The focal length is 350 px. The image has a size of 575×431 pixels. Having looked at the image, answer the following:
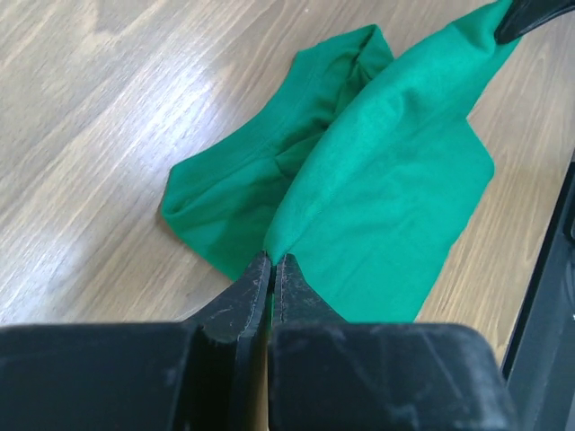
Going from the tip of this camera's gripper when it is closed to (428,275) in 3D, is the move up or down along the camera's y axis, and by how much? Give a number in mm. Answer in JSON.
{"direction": "down", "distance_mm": 33}

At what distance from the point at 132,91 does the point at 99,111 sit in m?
0.024

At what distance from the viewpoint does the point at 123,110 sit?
0.214 metres

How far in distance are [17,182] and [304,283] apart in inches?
6.97

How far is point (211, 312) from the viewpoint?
84 mm

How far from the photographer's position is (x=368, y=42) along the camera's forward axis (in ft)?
0.947

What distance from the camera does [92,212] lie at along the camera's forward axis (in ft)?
0.670

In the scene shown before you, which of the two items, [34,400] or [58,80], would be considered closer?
[34,400]

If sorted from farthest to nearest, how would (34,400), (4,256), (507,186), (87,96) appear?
(507,186), (87,96), (4,256), (34,400)

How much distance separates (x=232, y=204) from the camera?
0.236 m

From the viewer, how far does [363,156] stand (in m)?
0.166

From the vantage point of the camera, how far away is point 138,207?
0.707ft

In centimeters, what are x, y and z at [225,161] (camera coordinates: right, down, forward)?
(-4.4, -4.0, 23.8)

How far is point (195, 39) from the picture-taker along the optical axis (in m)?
0.236

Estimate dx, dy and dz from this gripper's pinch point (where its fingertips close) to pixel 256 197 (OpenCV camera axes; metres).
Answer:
(-0.017, -0.032, 0.094)

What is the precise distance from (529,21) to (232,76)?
0.601 feet

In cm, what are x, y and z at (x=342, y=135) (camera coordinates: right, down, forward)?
(2.4, -3.9, 16.1)

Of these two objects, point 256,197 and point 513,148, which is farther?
point 513,148

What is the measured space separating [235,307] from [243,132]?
0.596 ft

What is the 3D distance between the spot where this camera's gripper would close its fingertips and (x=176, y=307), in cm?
10.7

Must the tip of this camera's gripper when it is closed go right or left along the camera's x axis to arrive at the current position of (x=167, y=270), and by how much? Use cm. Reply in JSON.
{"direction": "left", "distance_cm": 7.2}

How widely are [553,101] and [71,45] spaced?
528 mm

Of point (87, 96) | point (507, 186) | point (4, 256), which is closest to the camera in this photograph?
point (4, 256)

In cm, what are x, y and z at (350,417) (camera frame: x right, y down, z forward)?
(0.5, 1.6, 2.9)

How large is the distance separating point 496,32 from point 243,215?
0.612ft

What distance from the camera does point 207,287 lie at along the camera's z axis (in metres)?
0.233

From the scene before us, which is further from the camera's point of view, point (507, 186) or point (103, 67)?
point (507, 186)
